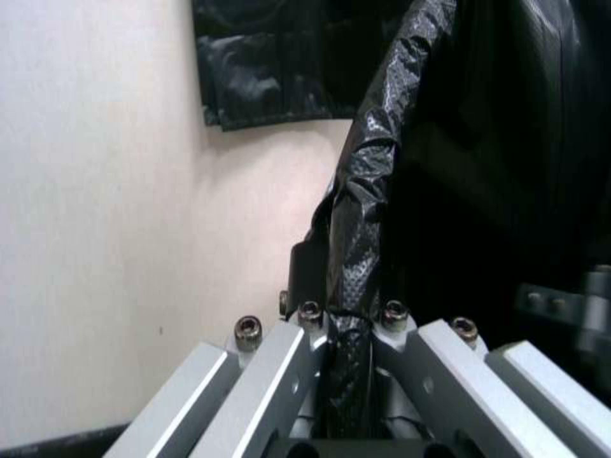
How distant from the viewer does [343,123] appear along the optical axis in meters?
0.41

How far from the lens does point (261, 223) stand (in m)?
0.42

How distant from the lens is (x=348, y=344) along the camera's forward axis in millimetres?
100

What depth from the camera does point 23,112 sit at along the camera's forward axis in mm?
327

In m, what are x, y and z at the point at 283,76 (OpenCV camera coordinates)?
(-0.026, -0.133, 0.359)

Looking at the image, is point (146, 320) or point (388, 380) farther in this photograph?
point (146, 320)

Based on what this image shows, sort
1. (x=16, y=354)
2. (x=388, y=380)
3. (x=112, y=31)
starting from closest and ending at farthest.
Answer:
(x=388, y=380) < (x=112, y=31) < (x=16, y=354)

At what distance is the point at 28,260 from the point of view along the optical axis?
0.37m

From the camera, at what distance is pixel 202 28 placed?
1.082ft

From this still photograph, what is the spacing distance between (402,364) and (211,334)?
0.41 m

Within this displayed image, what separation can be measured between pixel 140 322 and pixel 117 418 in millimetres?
132

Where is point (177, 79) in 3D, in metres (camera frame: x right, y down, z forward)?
(-0.145, -0.128, 0.350)

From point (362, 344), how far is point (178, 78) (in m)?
0.34

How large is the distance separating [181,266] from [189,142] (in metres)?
0.13

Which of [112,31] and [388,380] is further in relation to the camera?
[112,31]

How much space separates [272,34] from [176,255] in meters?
0.24

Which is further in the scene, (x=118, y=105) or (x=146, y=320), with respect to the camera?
(x=146, y=320)

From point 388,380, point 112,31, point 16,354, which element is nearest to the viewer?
point 388,380

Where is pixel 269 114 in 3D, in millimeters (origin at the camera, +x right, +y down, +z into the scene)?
(-43, -103, 366)

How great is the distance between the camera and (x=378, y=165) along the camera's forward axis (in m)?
0.12

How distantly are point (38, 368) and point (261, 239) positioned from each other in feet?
1.05

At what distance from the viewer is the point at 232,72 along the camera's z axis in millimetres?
344

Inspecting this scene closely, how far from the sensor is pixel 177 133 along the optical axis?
1.203ft
